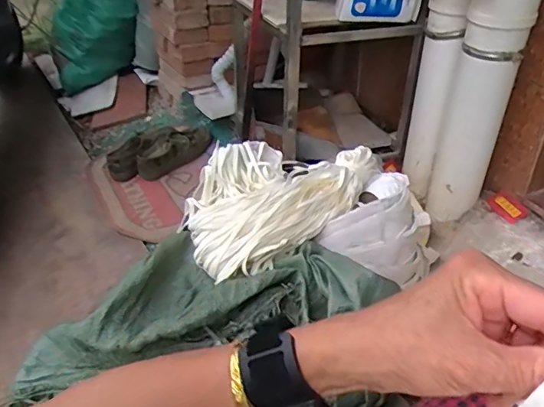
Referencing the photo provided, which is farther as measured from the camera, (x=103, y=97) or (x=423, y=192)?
(x=103, y=97)

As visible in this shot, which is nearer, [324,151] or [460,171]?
[460,171]

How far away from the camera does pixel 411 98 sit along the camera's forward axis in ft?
3.905

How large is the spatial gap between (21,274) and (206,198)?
1.712 feet

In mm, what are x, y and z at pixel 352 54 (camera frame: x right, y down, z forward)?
(235, -433, 1451)

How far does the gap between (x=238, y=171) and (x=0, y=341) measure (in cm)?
55.4

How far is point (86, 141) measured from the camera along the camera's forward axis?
63.47 inches

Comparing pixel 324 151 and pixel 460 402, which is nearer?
pixel 460 402

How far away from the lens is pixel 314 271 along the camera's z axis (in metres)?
0.718

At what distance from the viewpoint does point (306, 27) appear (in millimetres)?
1086

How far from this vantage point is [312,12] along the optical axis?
4.201ft

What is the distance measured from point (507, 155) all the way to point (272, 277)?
26.66 inches

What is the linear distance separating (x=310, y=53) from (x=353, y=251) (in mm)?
841

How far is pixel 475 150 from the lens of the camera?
1.040 meters

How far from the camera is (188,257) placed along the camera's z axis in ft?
2.583

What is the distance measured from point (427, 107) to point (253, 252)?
2.037ft

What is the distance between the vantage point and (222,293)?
671 millimetres

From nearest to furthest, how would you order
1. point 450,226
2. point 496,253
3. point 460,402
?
point 460,402 → point 496,253 → point 450,226

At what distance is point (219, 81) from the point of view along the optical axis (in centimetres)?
150.1

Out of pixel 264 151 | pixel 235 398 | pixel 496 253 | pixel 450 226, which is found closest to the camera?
pixel 235 398

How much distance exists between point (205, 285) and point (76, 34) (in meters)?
1.349

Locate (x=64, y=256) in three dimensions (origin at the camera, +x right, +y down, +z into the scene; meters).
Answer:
(-0.461, 0.118, 1.109)

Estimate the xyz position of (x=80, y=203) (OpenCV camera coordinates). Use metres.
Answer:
(-0.506, -0.001, 1.315)
